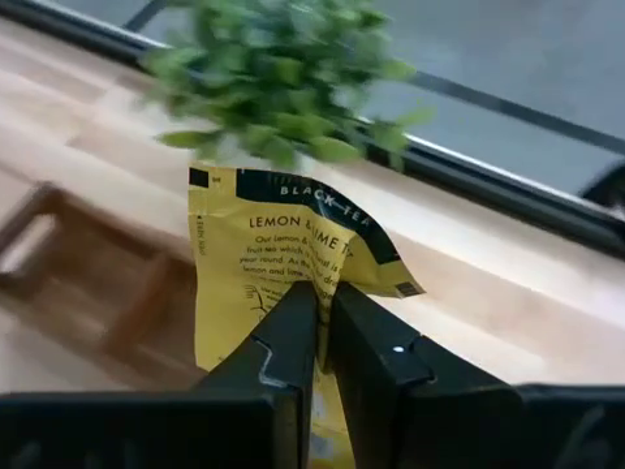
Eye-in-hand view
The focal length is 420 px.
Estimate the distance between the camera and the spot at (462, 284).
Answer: Depth: 30.0 centimetres.
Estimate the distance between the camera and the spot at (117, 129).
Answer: Depth: 34.3 centimetres.
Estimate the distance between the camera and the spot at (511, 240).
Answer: Depth: 32.0 centimetres.
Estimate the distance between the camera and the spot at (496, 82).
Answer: Depth: 159.2 centimetres.
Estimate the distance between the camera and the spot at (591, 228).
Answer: Depth: 31.0 centimetres.
